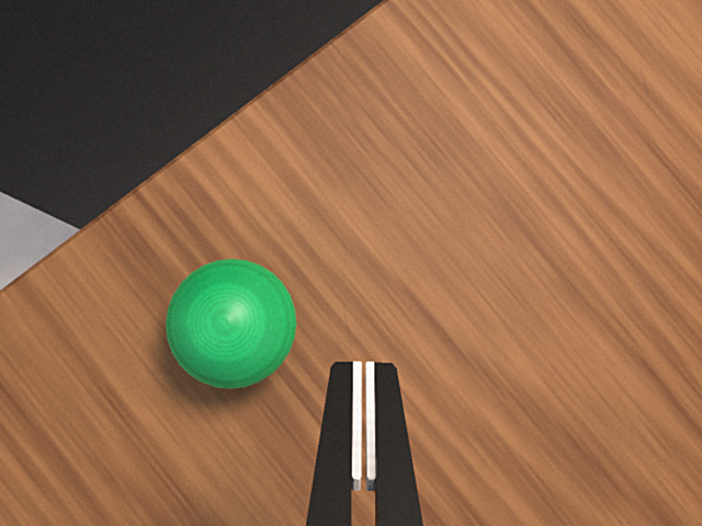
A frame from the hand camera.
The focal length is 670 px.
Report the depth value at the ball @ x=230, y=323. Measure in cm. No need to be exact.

around 20 centimetres

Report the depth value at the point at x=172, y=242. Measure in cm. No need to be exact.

around 25 centimetres

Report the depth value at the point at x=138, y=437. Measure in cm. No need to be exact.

around 24 centimetres

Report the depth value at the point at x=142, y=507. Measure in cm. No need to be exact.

around 24 centimetres

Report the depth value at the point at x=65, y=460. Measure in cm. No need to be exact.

around 23 centimetres

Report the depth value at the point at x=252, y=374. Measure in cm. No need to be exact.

around 21 centimetres

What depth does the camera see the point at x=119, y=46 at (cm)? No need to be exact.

around 60 centimetres

